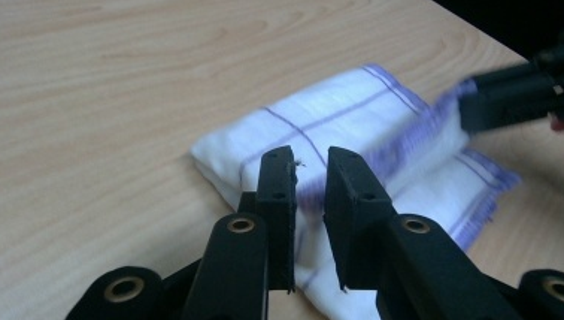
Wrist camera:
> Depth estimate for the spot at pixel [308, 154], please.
6.5 inches.
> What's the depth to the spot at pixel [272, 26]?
11.2 inches.
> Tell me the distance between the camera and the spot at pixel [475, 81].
6.6 inches.
